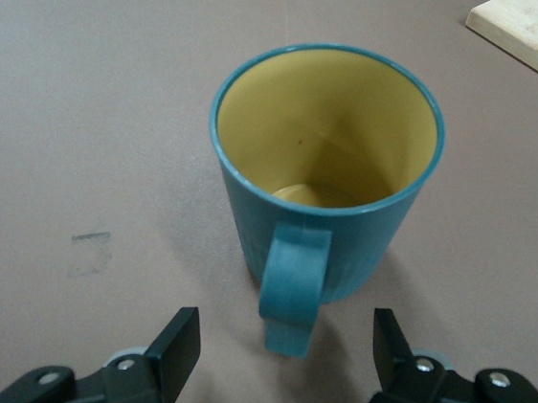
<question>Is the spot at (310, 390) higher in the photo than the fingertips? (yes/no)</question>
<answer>No.</answer>
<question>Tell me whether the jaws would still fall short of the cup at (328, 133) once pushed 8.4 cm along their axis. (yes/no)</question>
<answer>No.</answer>
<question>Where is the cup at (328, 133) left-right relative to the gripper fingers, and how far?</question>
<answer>Right: 0.020 m.</answer>
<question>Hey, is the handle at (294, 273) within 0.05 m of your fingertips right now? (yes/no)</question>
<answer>No.</answer>
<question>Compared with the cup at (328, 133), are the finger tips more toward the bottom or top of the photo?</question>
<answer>Bottom.</answer>
